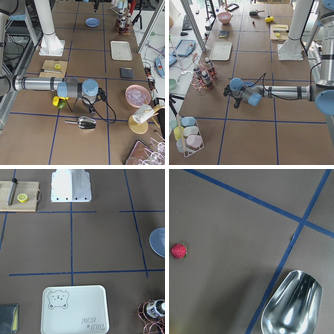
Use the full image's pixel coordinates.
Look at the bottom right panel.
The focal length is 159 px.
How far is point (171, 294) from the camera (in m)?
0.347
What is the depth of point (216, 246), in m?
0.340
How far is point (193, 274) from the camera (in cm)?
34.3
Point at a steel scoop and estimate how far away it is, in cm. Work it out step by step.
Pixel: (293, 306)
Edges: (269, 299), (319, 309)
Span in the image = sqrt((319 - 269)^2 + (309 - 299)^2) = 51 px
True span: about 9.6 cm
Distance = focal length * true span / span in the image = 159 * 9.6 / 51 = 29.9 cm
